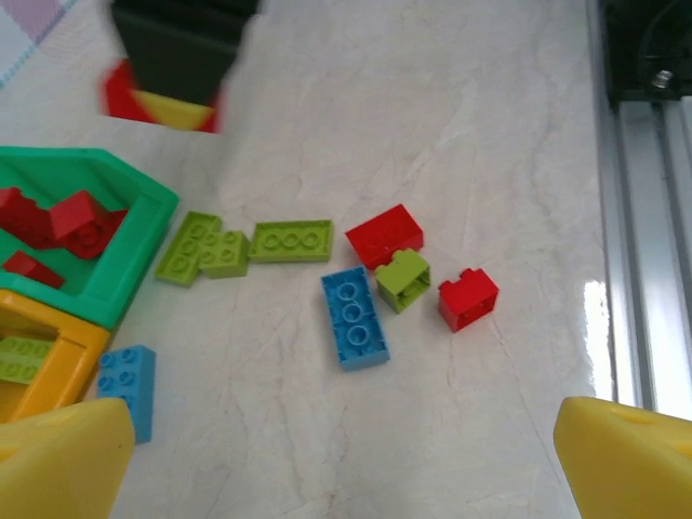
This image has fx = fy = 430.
Question: In a photo editor, should I drag the long lime brick at <279, 242> right or left to bring it horizontally closer to the short blue brick at <125, 370>?
Answer: Left

Question: Which would a vertical shutter slit moving right-to-left across the frame expose last, the short blue brick at <125, 370> or the long lime brick at <279, 242>?
Answer: The short blue brick

